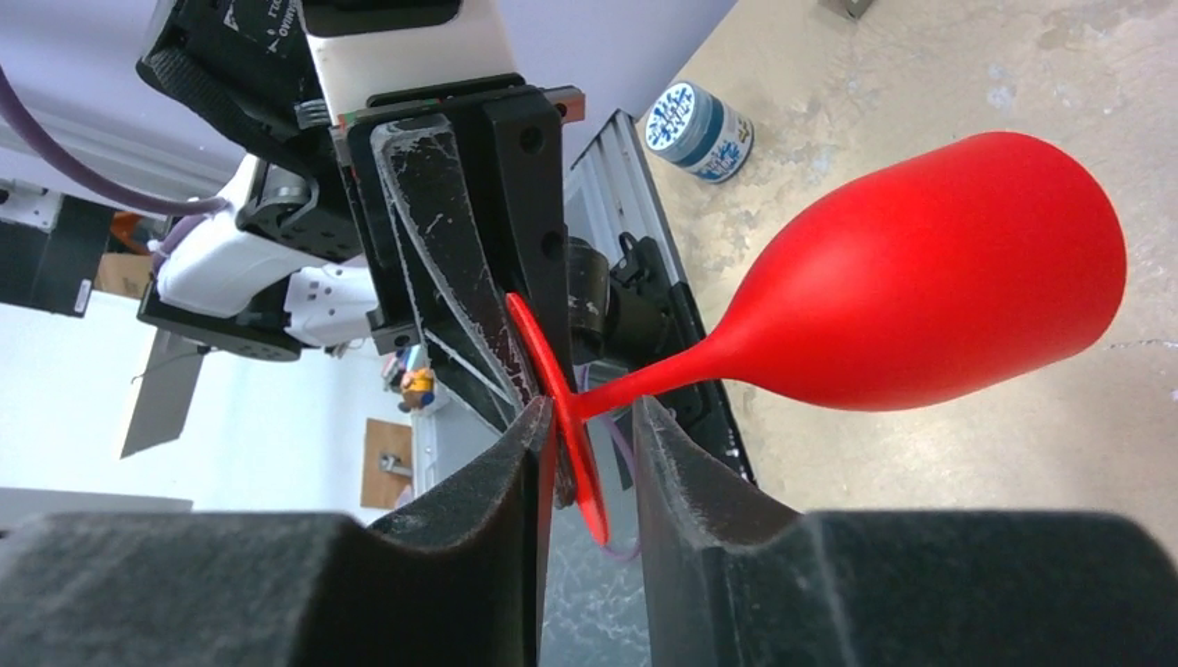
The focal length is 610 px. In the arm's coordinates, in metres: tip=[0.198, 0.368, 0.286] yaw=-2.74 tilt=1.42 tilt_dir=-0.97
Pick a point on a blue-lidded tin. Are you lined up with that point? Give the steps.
Blue-lidded tin: pixel (698, 131)
Going straight down, the gripper lands at: (1029, 510)
Offset right in the picture ~ -0.133 m
Offset up in the picture ~ 0.309 m
Picture right, in the arm's axes = (cos(yaw), sin(yaw)) = (cos(-2.74), sin(-2.74)) = (-0.920, -0.391)
Picture up, in the arm's axes = (-sin(yaw), cos(yaw)) = (0.391, -0.920)
Move = offset right * picture right + offset up * picture up = -0.133 * (-0.920, -0.391) + 0.309 * (0.391, -0.920) = (0.243, -0.232) m
Target = tip + move = (0.198, 0.368) + (0.243, -0.232) = (0.441, 0.136) m
Length of the move = sqrt(0.243**2 + (-0.232)**2) = 0.336 m
Lined up (within 0.02 m)? 0.336 >= 0.02, so no
